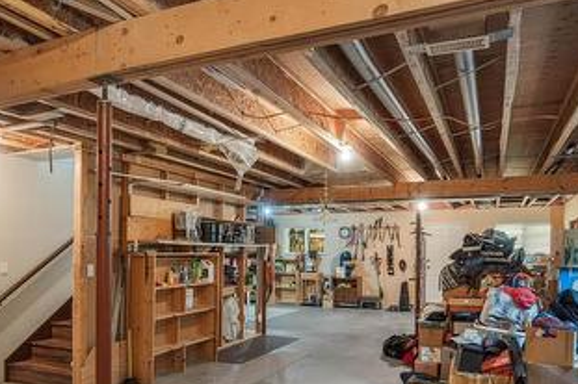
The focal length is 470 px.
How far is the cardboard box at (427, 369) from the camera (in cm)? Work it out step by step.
Opposite edges: (413, 368), (441, 368)
Actual span ~ 25.1 cm
Apparent span = 441 - 413 = 28 px
Depth = focal length * actual span / apparent span = 470 * 25.1 / 28 = 421.3 cm
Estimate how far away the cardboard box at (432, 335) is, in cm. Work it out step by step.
Opposite edges: (417, 333), (447, 333)
Actual span ~ 29.4 cm
Apparent span = 447 - 417 = 30 px
Depth = focal length * actual span / apparent span = 470 * 29.4 / 30 = 460.6 cm
